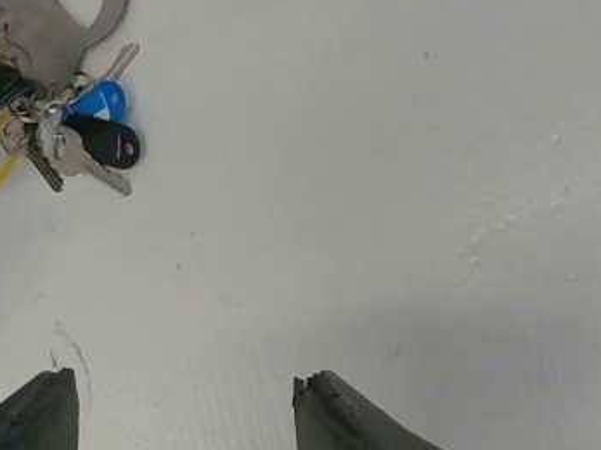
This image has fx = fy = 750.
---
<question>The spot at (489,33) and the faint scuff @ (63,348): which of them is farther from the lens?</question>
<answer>The faint scuff @ (63,348) sits farther back.</answer>
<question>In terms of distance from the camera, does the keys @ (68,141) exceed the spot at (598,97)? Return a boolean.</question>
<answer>true</answer>
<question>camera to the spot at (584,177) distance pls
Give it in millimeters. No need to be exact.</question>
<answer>Depth: 296 millimeters.</answer>
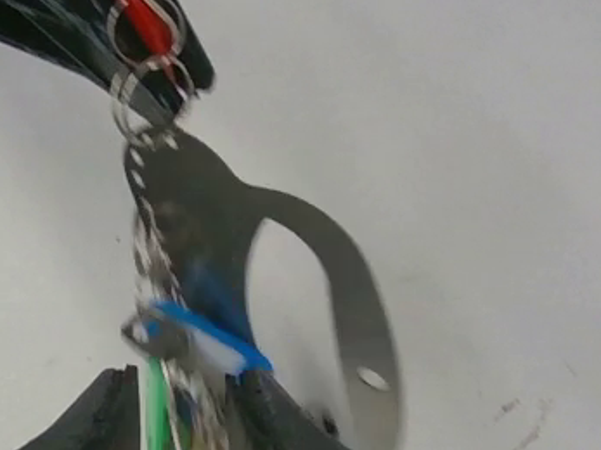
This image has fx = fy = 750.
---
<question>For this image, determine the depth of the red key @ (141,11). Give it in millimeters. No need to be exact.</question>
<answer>It's about 184 millimeters away.</answer>
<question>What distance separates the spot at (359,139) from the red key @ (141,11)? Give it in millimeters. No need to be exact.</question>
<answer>About 260 millimeters.</answer>
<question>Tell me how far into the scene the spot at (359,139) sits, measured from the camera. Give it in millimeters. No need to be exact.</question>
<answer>I'd say 435 millimeters.</answer>
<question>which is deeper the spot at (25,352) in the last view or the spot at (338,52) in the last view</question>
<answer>The spot at (338,52) in the last view.</answer>
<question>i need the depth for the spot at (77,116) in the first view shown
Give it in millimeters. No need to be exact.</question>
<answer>Estimated at 372 millimeters.</answer>
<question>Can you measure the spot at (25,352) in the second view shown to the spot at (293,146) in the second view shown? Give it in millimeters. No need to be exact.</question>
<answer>~187 millimeters</answer>
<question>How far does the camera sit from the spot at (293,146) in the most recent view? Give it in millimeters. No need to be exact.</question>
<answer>Depth: 433 millimeters.</answer>
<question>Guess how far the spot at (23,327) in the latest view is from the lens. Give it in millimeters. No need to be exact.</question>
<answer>Around 381 millimeters.</answer>
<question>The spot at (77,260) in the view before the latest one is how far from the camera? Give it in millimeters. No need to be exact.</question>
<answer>369 millimeters, roughly.</answer>
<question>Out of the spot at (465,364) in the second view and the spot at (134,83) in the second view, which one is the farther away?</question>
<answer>The spot at (465,364) in the second view, it's more distant.</answer>
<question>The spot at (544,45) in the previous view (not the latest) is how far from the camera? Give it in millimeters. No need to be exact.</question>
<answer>I'd estimate 308 millimeters.</answer>
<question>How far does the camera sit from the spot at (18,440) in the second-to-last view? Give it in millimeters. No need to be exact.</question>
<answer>About 94 millimeters.</answer>
